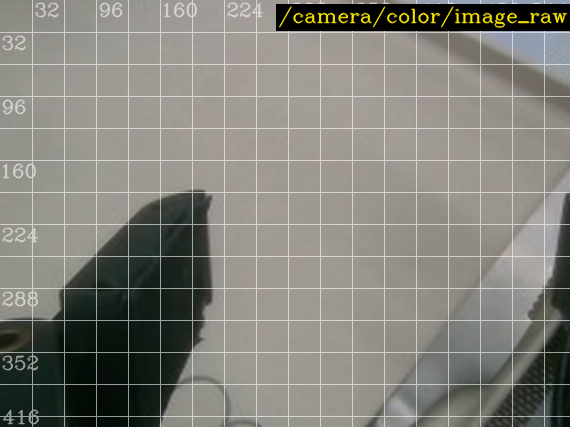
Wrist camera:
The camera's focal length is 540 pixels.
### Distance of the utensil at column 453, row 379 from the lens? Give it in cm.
16.5 centimetres

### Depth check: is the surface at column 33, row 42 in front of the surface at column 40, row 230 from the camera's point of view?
No

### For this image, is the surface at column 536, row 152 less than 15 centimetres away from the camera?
No

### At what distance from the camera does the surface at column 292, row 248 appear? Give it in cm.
20.4 centimetres

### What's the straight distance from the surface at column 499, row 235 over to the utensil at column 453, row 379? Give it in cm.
5.1 centimetres

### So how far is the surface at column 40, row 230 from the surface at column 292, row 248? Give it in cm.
11.6 centimetres

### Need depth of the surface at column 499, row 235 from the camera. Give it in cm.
18.1 centimetres

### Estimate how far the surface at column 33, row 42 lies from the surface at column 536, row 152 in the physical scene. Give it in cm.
25.9 centimetres

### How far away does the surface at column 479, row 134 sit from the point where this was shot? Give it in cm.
19.7 centimetres

